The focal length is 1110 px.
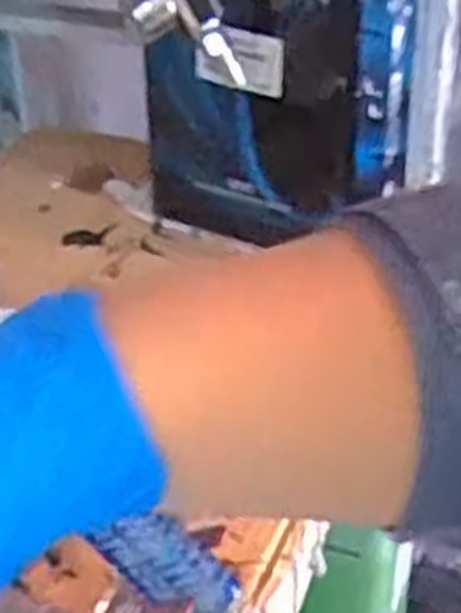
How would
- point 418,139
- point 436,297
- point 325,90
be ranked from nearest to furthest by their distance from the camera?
point 436,297 → point 325,90 → point 418,139

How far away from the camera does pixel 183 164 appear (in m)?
0.779

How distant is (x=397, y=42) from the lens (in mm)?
704

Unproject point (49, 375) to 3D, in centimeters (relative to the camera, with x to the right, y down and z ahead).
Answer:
(-4.1, 1.5, 25.1)

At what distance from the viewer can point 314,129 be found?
2.402 feet

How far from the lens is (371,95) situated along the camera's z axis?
0.688m

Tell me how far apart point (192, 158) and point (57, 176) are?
147 millimetres

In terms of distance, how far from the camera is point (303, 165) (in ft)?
2.462

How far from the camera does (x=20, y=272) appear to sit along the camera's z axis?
2.501ft

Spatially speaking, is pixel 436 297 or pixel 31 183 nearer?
pixel 436 297

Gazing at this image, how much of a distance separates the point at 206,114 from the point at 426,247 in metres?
0.475

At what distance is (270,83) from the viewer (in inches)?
27.81

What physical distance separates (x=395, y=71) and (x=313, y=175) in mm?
90

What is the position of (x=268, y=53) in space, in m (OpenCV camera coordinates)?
(0.024, -0.159, 0.689)

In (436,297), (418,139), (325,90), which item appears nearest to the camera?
(436,297)

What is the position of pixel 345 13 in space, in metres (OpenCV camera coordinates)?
(0.069, -0.177, 0.660)

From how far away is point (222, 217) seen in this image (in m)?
0.785

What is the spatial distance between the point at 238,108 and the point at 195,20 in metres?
0.124

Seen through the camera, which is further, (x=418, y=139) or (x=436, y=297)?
(x=418, y=139)

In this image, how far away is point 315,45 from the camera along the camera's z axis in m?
0.681

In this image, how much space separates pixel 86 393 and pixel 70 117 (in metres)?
1.046

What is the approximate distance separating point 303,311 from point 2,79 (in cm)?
73.9

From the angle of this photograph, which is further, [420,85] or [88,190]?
[88,190]
